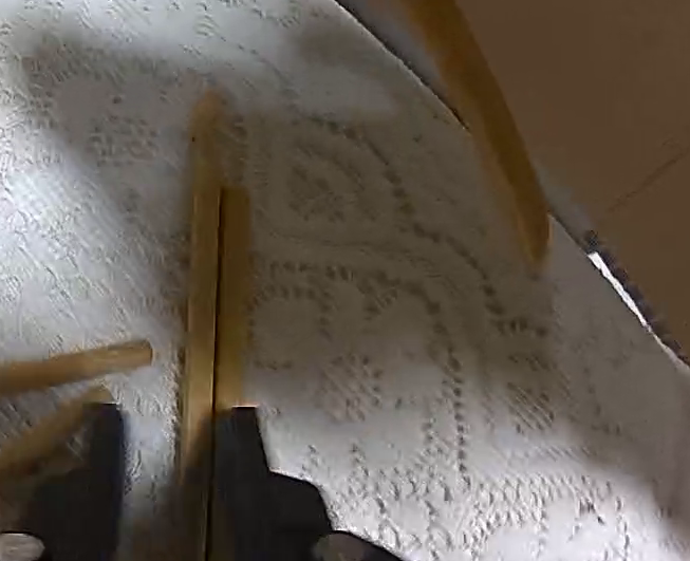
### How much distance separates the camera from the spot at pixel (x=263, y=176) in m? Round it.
About 0.16 meters.

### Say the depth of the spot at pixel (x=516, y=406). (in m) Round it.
Somewhere near 0.17 meters.

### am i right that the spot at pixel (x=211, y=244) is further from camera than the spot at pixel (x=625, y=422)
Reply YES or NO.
NO

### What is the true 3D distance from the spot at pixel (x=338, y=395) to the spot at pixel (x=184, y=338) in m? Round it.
~0.04 meters

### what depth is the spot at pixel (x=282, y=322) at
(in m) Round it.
Roughly 0.15 meters from the viewpoint.

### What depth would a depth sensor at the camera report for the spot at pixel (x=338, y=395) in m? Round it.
Approximately 0.15 meters.

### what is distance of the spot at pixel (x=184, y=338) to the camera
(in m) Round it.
About 0.14 meters.

